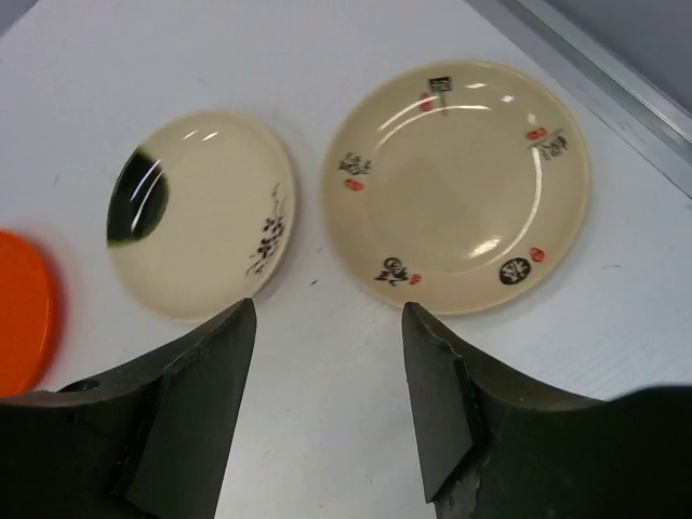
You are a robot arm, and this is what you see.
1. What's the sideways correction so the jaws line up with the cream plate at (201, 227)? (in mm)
98 millimetres to the left.
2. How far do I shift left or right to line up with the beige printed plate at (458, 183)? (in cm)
7.3 centimetres to the right.
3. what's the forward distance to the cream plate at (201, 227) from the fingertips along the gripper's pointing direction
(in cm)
Around 12.9 centimetres.
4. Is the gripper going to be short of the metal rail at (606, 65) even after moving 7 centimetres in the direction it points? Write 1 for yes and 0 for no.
1
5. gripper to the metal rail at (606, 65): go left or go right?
Right.
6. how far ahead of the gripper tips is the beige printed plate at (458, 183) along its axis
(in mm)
Around 117 millimetres.
